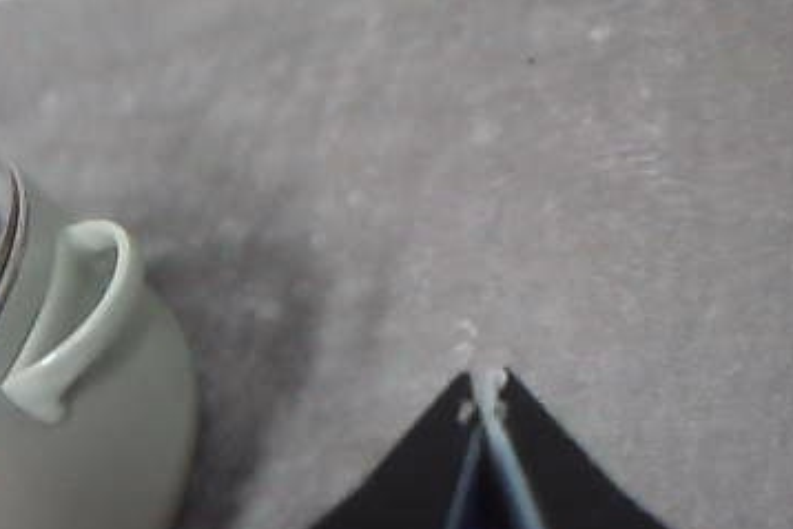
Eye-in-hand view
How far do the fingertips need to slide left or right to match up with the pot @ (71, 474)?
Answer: left by 13.9 centimeters
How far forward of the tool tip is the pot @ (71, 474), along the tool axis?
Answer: 16.7 centimeters
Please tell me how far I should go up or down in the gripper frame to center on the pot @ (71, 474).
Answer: down by 13.5 centimeters
